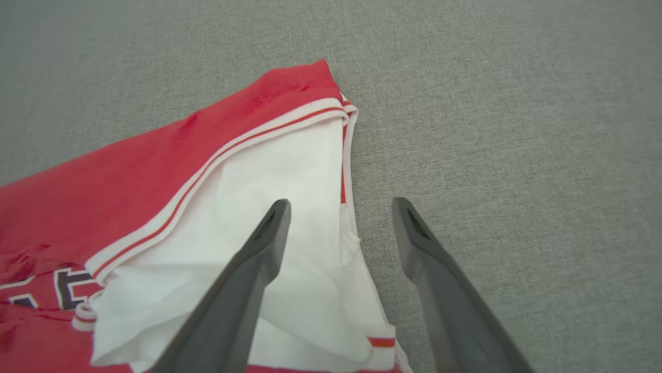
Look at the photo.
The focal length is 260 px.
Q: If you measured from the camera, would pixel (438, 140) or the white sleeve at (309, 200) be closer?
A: white sleeve at (309, 200)
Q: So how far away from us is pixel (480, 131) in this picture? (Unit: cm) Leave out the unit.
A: 15.3
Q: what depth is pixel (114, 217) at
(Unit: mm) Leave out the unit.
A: 148
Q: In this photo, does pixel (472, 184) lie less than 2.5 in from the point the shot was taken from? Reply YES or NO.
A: NO
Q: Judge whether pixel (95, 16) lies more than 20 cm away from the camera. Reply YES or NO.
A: YES
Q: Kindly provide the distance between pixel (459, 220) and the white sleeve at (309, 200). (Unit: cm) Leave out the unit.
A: 8.2
